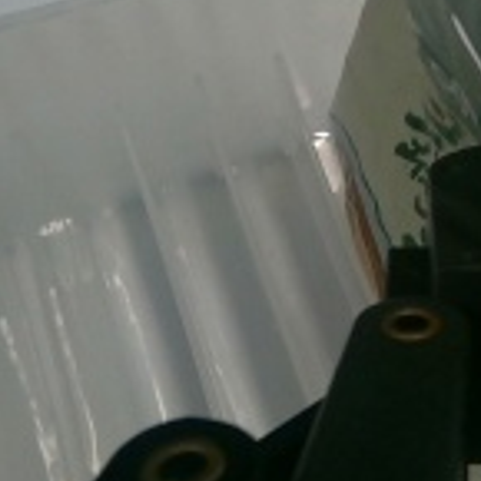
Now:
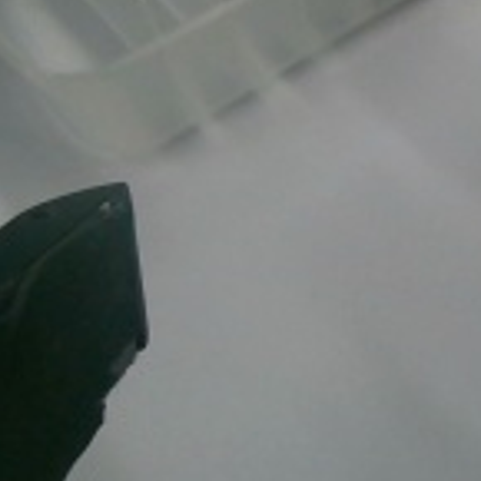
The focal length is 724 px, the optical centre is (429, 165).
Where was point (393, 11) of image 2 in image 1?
out of view
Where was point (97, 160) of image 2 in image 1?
out of view
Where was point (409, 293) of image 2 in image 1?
out of view
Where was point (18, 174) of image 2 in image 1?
out of view
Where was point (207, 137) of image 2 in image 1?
out of view
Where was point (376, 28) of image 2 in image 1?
out of view
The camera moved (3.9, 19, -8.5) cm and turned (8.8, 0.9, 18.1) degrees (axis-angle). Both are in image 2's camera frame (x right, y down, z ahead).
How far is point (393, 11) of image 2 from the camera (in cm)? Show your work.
Match in image 1: out of view, so can't triangulate
Depth by eye ≈ 28.9 cm
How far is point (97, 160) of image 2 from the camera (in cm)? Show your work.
Match in image 1: out of view, so can't triangulate
Depth by eye ≈ 25.1 cm
